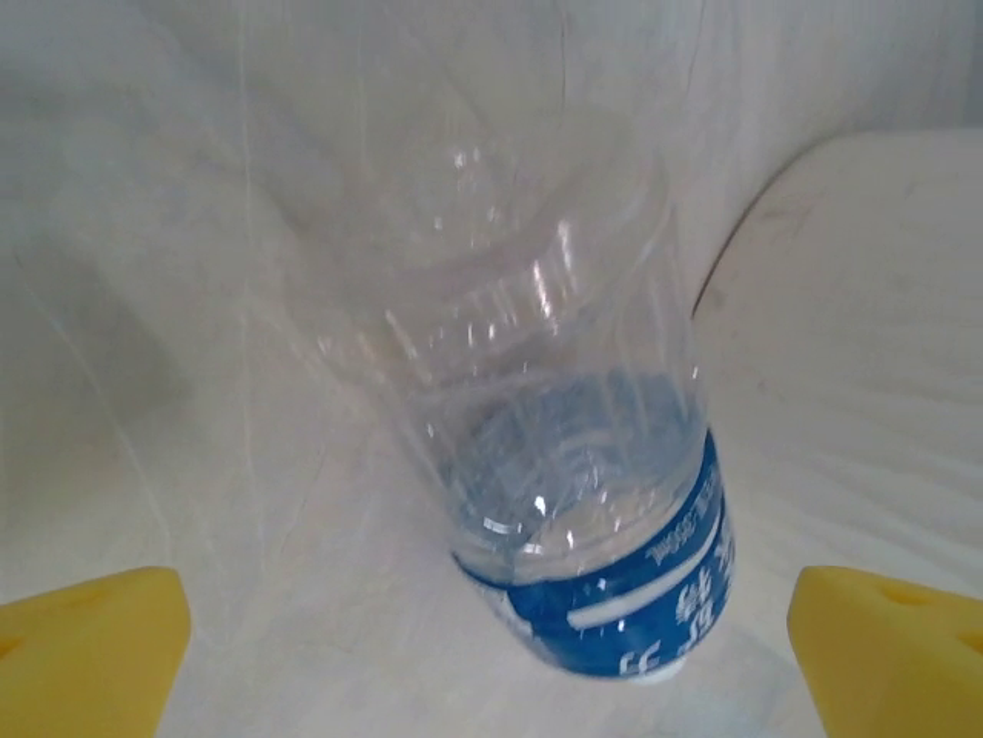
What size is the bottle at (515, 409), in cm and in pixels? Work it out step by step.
True span ~ 12.5 cm
Edges: (461, 117), (564, 670)
Apparent span = sqrt((564 - 461)**2 + (670 - 117)**2) = 563 px
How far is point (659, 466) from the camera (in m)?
0.123
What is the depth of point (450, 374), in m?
0.150
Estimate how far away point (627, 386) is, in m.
0.144
